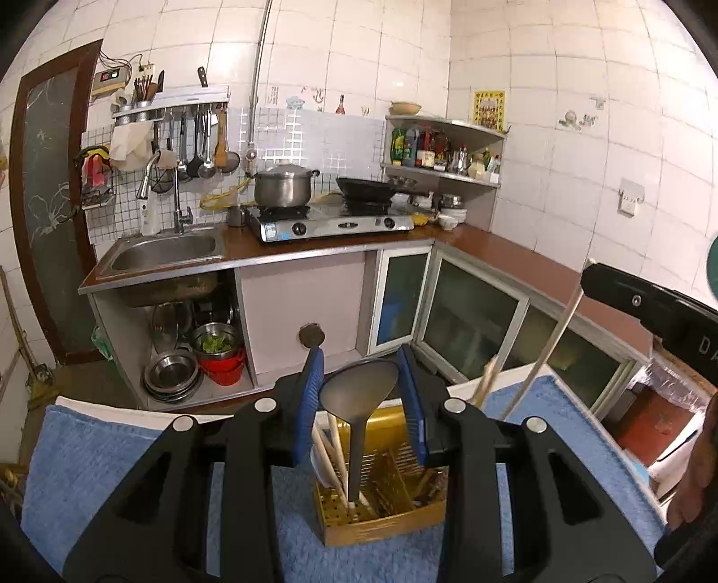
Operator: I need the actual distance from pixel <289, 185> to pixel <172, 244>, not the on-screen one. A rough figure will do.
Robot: 55 centimeters
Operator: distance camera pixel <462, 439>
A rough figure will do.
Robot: 6 centimeters
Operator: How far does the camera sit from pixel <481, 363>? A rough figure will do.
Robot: 118 centimeters
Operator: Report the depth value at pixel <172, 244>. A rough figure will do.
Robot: 96 centimeters
